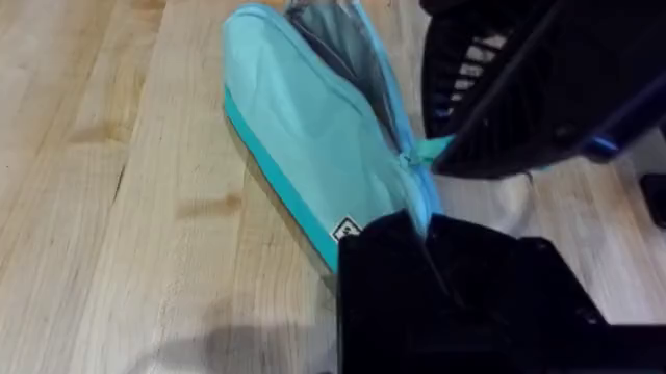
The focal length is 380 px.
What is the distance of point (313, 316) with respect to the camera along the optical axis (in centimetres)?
24.8

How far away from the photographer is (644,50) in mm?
95

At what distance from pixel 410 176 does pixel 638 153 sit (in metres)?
0.256

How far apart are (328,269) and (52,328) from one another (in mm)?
176

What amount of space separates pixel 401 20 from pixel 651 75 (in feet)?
1.025

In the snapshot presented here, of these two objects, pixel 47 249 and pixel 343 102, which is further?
pixel 47 249

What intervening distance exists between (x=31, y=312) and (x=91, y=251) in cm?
4.7

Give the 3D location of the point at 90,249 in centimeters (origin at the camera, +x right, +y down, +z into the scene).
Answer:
(-16.3, 4.0, 25.7)

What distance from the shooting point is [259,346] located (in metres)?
0.238

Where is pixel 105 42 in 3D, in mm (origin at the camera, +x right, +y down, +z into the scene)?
(-200, -133, 337)

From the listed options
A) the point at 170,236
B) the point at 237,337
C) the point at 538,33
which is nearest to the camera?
the point at 538,33

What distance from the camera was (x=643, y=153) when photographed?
0.322m

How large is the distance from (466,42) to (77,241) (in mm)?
269

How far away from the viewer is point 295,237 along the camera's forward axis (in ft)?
0.887

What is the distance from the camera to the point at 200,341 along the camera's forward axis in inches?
9.34

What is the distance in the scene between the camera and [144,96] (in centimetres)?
31.5

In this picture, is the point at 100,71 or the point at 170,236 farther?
the point at 100,71

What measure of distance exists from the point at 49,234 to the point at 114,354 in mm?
98

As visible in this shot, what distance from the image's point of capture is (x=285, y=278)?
257mm

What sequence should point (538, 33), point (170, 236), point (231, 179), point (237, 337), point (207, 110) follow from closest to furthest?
point (538, 33), point (237, 337), point (170, 236), point (231, 179), point (207, 110)

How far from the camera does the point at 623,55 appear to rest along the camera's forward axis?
9.8 centimetres

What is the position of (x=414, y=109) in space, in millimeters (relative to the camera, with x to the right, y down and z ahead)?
(73, -70, 326)

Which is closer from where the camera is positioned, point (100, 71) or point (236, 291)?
point (236, 291)
